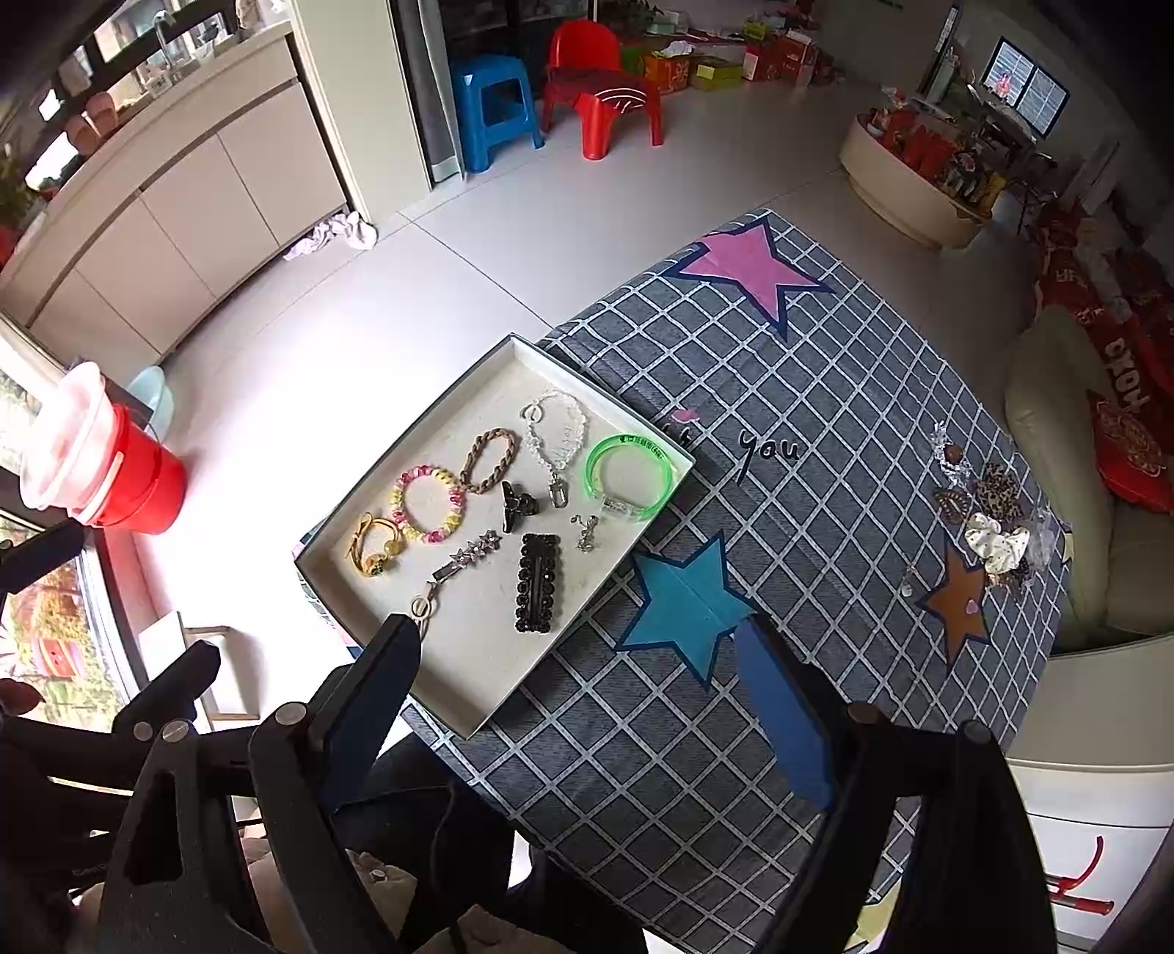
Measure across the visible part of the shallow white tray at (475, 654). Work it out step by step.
True size ≈ 21.4 cm
Edges: (395, 442), (585, 605)
Size in the image = √((585 − 395)² + (605 − 442)²) = 250 px
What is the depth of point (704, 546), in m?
0.377
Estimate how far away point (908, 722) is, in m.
0.323
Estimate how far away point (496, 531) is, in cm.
37.2
